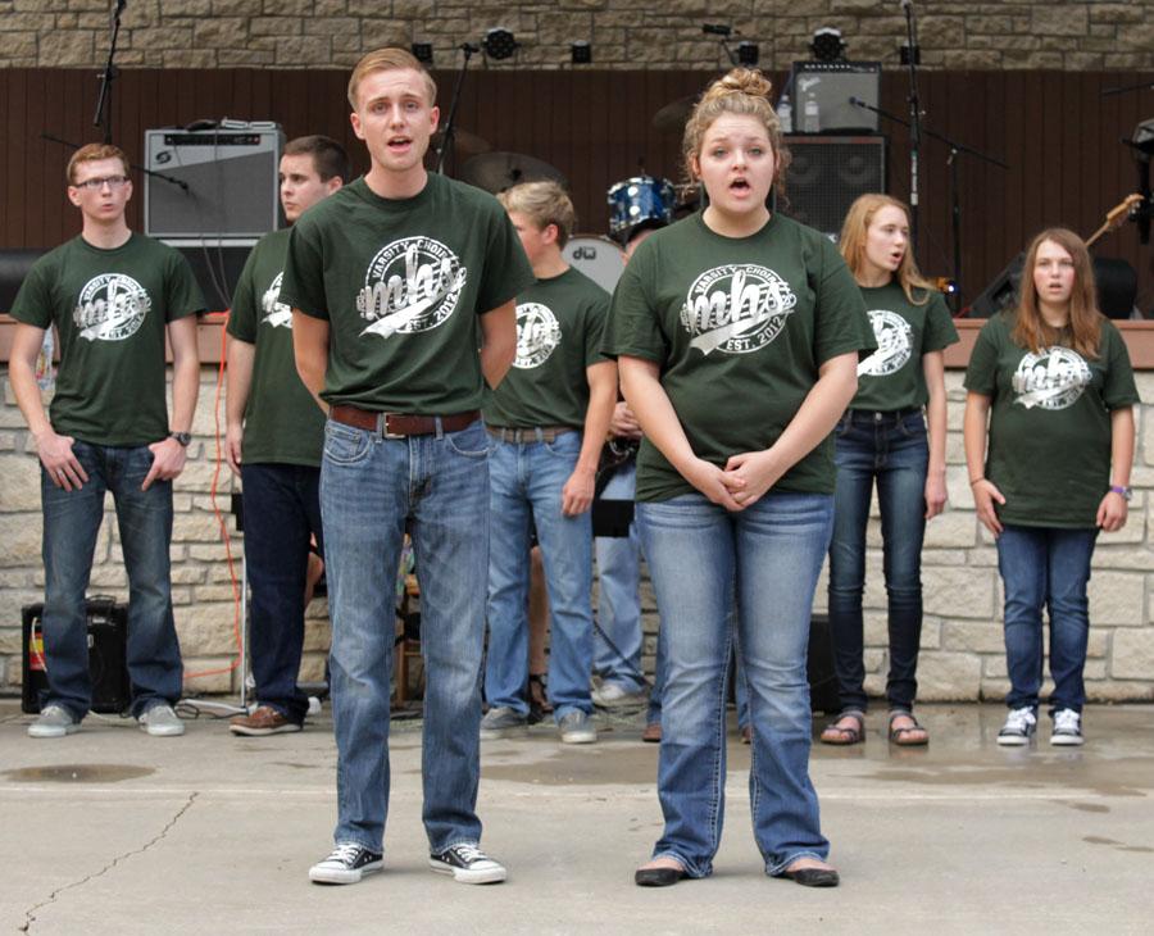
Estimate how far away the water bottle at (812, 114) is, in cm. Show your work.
Edges: (810, 99), (810, 133)
Actual span: about 18.0 cm
Span in the image = 133 - 99 = 34 px
Focal length: about 1900 px
Distance from the camera = focal length * actual span / span in the image = 1900 * 18.0 / 34 = 1005.9 cm
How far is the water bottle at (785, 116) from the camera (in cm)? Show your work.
Edges: (784, 95), (784, 133)
Actual span: about 20.3 cm
Span in the image = 133 - 95 = 38 px
Distance from the camera = focal length * actual span / span in the image = 1900 * 20.3 / 38 = 1015.0 cm
